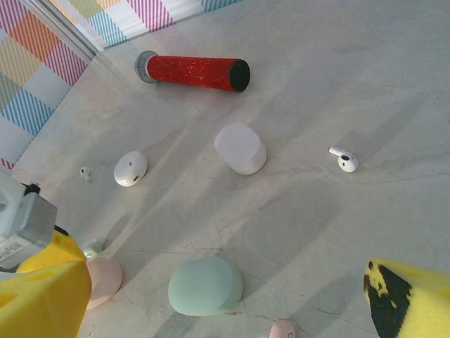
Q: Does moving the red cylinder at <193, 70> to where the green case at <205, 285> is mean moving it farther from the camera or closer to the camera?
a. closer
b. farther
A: a.
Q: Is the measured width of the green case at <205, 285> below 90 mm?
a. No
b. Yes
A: b.
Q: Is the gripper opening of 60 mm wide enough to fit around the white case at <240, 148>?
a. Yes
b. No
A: a.
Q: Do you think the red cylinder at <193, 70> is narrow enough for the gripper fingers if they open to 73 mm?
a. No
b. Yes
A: b.
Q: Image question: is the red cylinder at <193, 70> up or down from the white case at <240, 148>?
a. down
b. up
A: b.
